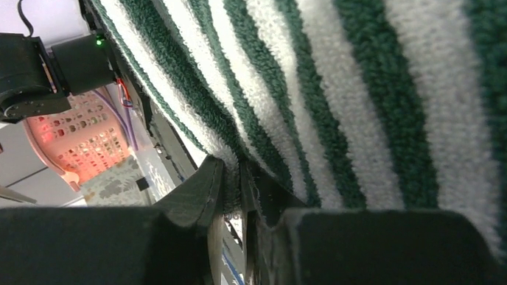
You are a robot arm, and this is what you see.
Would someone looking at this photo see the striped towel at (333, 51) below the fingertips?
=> No
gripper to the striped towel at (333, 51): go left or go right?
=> Right
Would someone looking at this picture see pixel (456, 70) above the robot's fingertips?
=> Yes
